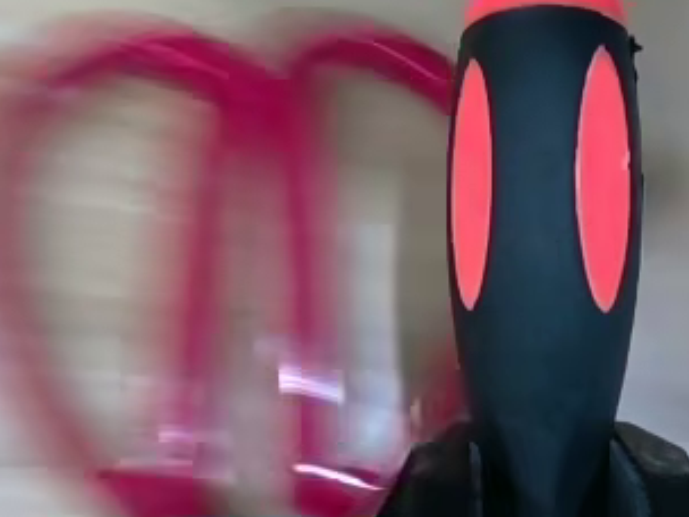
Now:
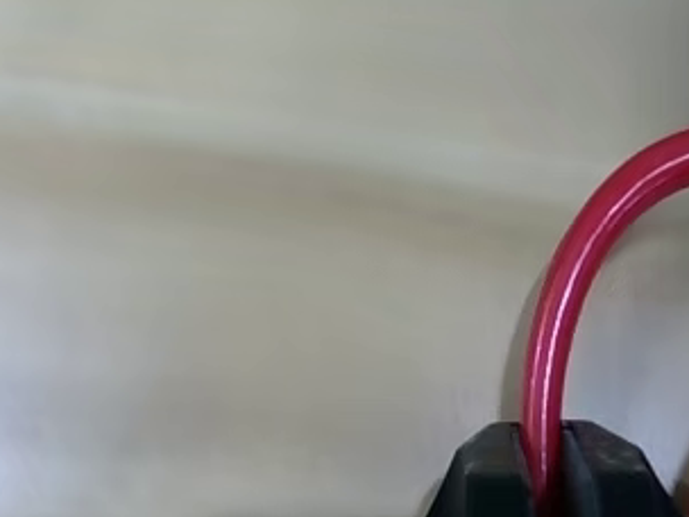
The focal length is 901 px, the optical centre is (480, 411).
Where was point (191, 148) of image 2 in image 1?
out of view
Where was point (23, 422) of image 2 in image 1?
out of view
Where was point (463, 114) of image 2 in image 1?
out of view
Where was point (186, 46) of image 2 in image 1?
out of view
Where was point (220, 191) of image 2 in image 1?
out of view
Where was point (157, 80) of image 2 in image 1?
out of view
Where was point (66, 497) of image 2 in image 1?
out of view
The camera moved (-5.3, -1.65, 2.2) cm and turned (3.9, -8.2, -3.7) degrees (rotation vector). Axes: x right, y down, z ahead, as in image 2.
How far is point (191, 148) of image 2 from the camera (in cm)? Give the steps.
Same point in image 1: out of view, so can't triangulate
Depth: about 14.3 cm
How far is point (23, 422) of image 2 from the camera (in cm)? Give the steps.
Same point in image 1: out of view, so can't triangulate
Depth: about 13.1 cm
